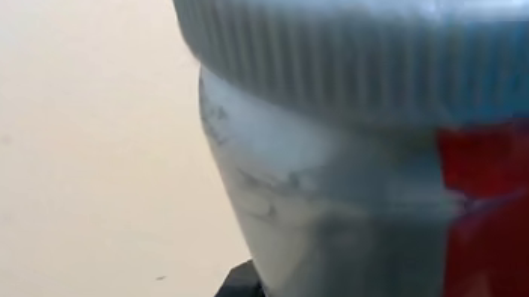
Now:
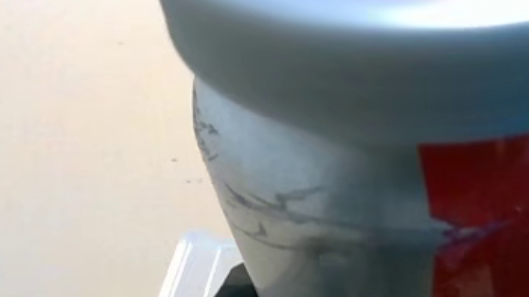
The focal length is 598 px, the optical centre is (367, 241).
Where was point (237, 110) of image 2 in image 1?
on the gripper
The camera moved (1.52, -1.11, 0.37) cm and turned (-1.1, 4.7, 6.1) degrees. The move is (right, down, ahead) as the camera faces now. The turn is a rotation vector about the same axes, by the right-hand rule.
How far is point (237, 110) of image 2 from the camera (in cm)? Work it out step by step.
In image 1: it moves with the camera, so can't triangulate
Estimated depth ~ 6.1 cm
